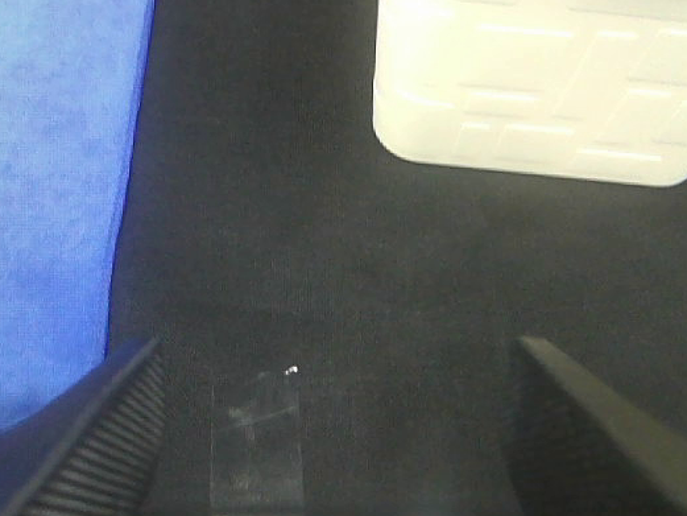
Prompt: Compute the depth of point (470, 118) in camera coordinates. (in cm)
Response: I'd say 37.8 cm.

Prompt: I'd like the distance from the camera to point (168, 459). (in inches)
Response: It's about 13.3 in away.

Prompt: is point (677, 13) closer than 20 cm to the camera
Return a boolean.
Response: False

